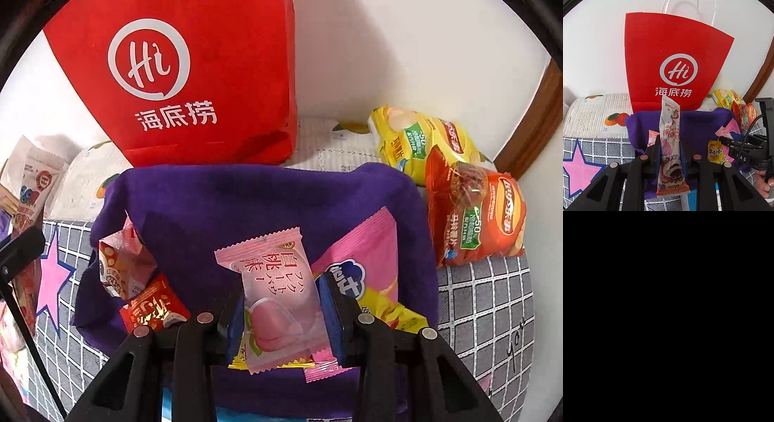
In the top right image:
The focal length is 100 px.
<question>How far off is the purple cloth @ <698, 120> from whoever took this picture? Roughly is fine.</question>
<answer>12in.</answer>
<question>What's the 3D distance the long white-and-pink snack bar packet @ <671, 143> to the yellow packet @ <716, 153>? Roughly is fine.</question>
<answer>7in.</answer>
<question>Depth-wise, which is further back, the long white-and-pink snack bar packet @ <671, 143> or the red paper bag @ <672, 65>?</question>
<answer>The red paper bag.</answer>
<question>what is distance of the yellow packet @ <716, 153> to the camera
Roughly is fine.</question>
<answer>8in.</answer>
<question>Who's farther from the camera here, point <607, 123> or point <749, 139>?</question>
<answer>Point <607, 123>.</answer>
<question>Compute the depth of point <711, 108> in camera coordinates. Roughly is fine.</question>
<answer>15in.</answer>
